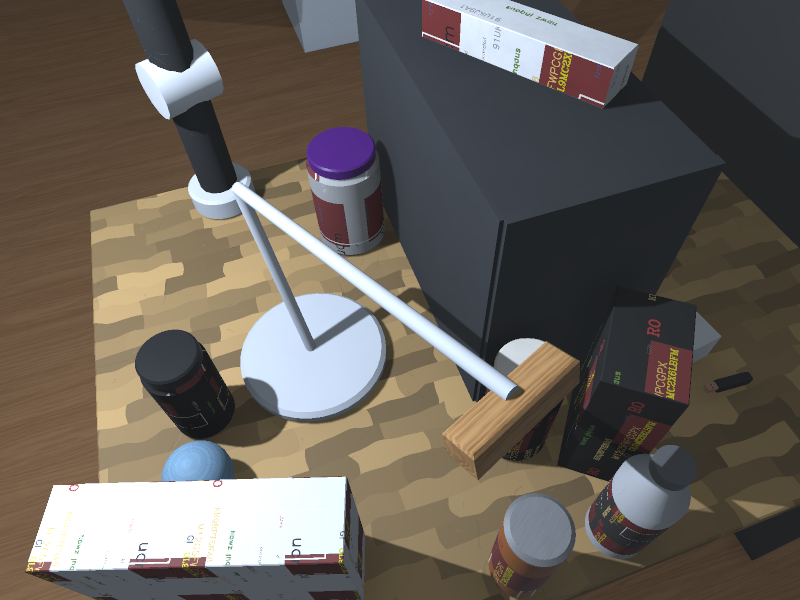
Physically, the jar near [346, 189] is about 15.8 centimeters in length.
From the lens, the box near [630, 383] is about 44.4 centimeters away.
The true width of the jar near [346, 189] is 8.1 centimeters.
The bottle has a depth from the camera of 44.4 centimeters.
